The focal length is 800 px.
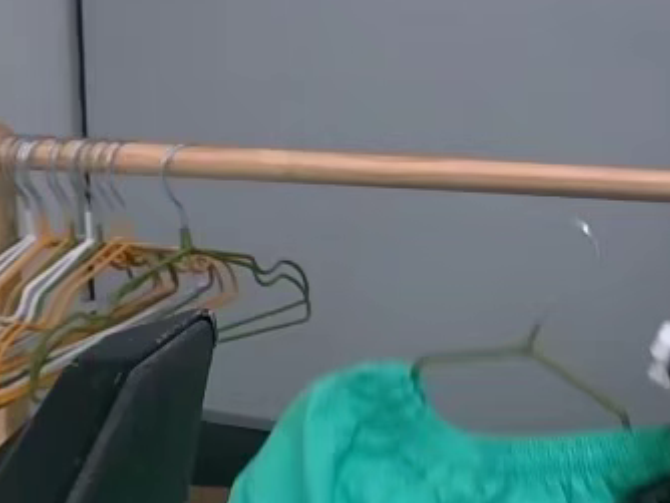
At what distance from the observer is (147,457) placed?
0.078 meters

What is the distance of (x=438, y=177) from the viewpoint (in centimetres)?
59.5

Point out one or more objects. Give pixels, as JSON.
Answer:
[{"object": "wire hanger", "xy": [534, 353]}]

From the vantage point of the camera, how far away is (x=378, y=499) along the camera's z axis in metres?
0.459

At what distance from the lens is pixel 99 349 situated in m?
0.085

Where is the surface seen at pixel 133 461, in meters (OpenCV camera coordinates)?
(-0.019, 0.020, 0.075)

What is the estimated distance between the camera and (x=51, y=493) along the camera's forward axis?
6.4 cm

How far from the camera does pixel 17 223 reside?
69.0cm

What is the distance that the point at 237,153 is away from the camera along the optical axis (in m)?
0.647

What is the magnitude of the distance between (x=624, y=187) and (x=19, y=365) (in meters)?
0.461

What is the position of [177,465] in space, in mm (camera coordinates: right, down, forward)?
(-17, 24, 88)

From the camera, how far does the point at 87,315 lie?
0.650 m
